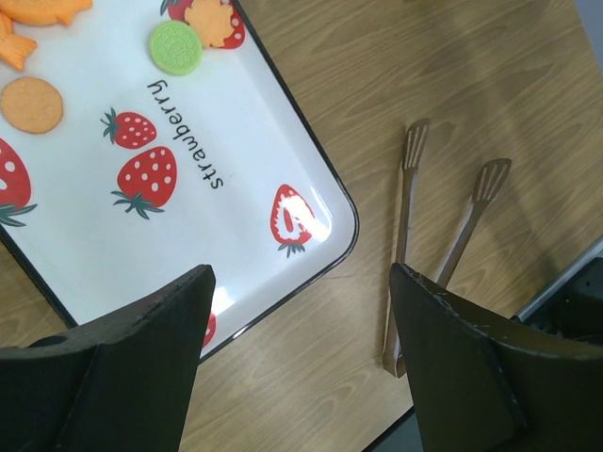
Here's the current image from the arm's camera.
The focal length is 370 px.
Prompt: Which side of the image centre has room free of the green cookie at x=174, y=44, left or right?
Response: Right

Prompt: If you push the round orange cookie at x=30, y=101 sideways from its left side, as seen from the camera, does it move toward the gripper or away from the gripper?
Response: Toward the gripper

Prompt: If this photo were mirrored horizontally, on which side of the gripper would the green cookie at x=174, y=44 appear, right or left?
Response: Right

